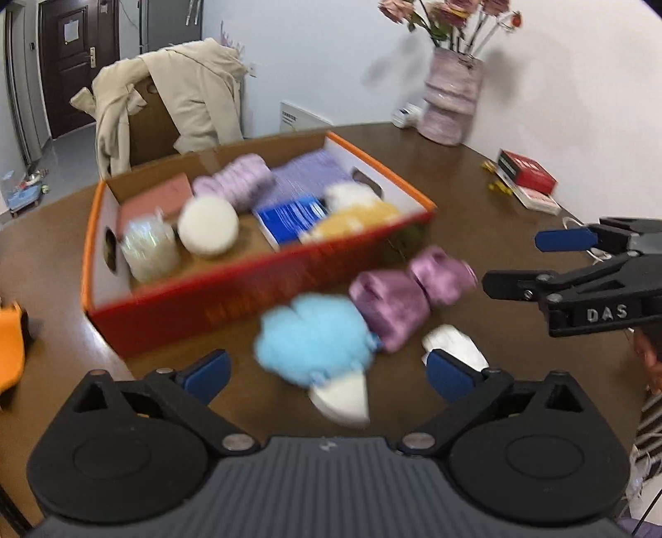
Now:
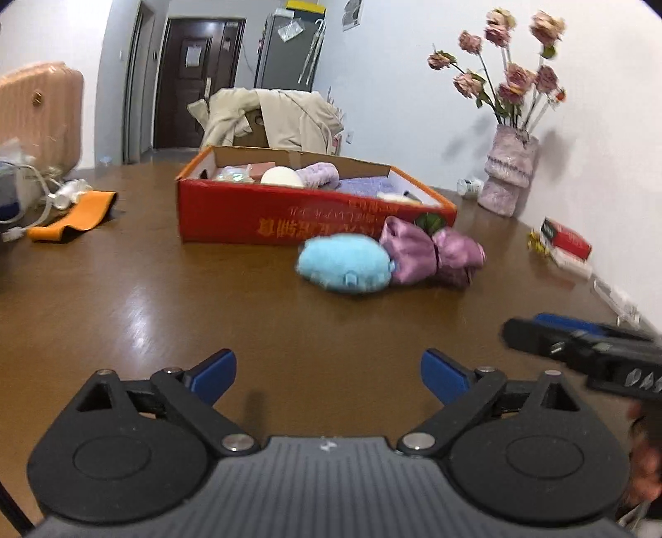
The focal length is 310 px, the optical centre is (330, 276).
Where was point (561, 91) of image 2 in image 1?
[515, 15]
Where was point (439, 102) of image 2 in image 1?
[353, 21]
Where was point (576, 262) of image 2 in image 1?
[542, 201]
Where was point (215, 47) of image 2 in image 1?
[92, 14]
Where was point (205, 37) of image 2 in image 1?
[80, 7]
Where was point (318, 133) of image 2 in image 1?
[220, 83]
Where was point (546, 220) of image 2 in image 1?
[504, 154]
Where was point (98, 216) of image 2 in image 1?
[18, 349]
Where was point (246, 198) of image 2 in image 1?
[177, 299]
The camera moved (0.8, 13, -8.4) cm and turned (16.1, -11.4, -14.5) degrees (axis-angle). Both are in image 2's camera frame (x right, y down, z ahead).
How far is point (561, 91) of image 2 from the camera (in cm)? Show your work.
Same point in image 1: (515, 15)
Lens distortion: too large to triangulate
Depth ≈ 43.9 cm
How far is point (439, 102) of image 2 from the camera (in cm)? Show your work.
Same point in image 1: (353, 21)
Lens distortion: too large to triangulate
Depth ≈ 105.2 cm
